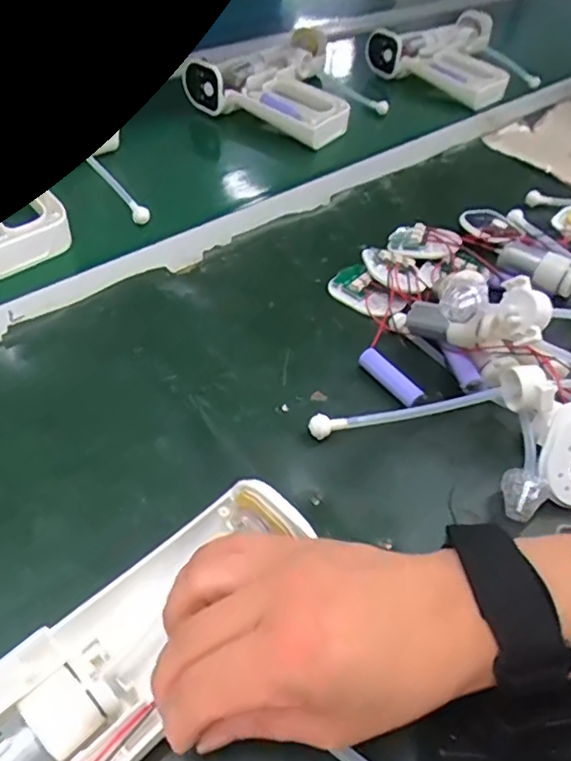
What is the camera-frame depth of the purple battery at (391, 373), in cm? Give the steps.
Opposite edges: (362, 352), (417, 402)
Physical span across the view ~ 4.9 cm
Span in the image = sqrt((417 - 362)**2 + (402 - 352)**2) = 74 px
Focal length ~ 590 px
Distance = focal length * physical span / span in the image = 590 * 4.9 / 74 = 39.1 cm
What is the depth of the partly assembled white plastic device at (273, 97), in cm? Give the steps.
Opposite edges: (182, 74), (388, 107)
Physical span across the view ~ 24.3 cm
Span in the image = sqrt((388 - 182)**2 + (107 - 74)**2) = 209 px
Distance = focal length * physical span / span in the image = 590 * 24.3 / 209 = 68.6 cm
